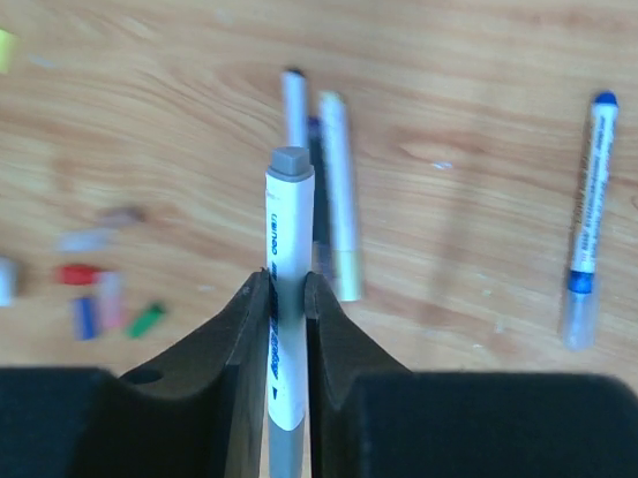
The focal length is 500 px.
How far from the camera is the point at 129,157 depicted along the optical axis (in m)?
0.337

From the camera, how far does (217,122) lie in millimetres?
317

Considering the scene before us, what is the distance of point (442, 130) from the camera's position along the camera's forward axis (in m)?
0.280

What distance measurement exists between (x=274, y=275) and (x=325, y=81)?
0.188 metres

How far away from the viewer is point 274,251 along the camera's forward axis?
13.6cm

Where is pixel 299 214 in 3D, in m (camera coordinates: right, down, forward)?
(-0.005, -0.006, 0.128)

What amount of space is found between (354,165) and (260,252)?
0.082 m

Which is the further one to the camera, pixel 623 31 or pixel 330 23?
pixel 330 23

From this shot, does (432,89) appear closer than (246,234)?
Yes

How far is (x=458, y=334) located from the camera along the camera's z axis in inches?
11.39

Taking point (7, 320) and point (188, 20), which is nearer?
point (188, 20)

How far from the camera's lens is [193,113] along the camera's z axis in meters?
0.321

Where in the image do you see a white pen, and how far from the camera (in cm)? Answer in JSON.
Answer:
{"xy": [285, 220], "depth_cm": 12.9}

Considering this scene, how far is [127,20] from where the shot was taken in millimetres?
327

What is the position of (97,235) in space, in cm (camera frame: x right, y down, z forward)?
(-15.5, -0.3, 34.3)

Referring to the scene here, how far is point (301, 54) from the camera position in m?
0.298

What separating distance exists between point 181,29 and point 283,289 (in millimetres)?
246

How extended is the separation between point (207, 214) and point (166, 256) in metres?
0.042
